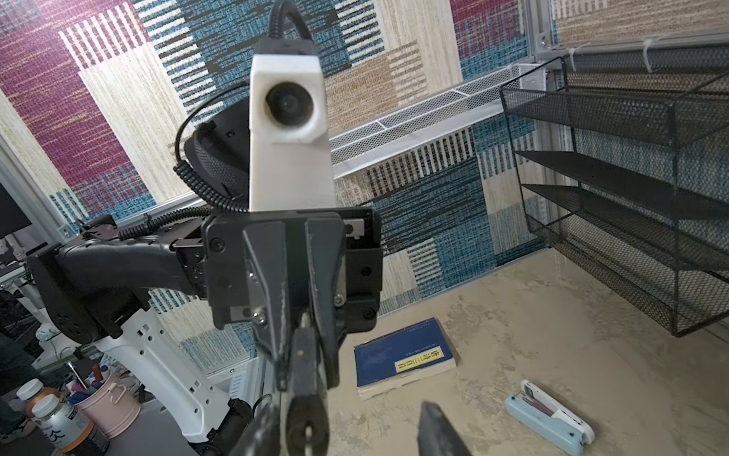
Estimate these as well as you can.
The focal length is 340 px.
Camera distance of the black key at (307,395)? In inches, please. Digits only. -> 3.7
What's the z-distance of the surface at (542,218) from the camera? In inches, please. Digits only. -> 32.9
Estimate how far from the lens the surface at (314,73) is. In inches, please. Digits only. -> 6.1
From the camera, how far is the surface at (501,386)? In inches, please. Digits only. -> 22.0
Which is the more faraway one, the surface at (181,373) or the surface at (517,357)? -> surface at (517,357)
What is the distance between the camera and the surface at (132,141)? In inches, please. Digits only. -> 25.1
Can you tell how far the surface at (562,70) is from the camera? In inches, please. Digits only. -> 24.9
